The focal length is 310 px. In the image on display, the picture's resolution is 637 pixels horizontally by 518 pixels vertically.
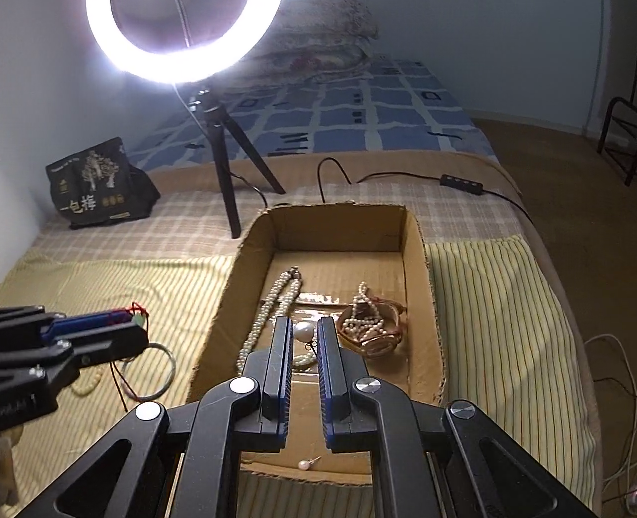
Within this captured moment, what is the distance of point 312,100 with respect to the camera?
0.834 m

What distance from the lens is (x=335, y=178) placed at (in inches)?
19.07

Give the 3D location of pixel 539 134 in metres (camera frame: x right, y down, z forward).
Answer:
(1.229, -0.662, 1.264)

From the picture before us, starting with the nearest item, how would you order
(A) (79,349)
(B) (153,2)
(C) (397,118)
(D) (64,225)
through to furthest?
(A) (79,349)
(B) (153,2)
(D) (64,225)
(C) (397,118)

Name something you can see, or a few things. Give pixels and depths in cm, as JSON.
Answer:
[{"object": "black bag", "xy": [98, 187], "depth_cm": 44.1}, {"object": "box", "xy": [420, 264], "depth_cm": 27.2}, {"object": "pearl earring", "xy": [305, 464], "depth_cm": 19.8}, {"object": "large pearl", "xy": [304, 330], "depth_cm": 27.8}, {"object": "tripod", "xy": [221, 164], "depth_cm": 38.2}]

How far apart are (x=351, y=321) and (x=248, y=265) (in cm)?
11.8

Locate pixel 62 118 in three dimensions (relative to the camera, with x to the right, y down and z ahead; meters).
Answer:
(-0.659, -0.357, 0.521)

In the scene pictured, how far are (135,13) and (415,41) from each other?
1.409 m

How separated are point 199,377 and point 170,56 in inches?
14.04

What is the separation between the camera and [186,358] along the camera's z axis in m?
0.286

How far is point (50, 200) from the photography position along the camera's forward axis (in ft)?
1.750

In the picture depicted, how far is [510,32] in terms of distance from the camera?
1009 mm

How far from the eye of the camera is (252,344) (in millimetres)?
282

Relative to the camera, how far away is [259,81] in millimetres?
981

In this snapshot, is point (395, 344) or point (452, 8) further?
point (452, 8)

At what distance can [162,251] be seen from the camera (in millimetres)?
409

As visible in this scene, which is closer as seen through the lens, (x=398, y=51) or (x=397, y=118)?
(x=397, y=118)

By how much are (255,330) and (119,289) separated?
0.225 meters
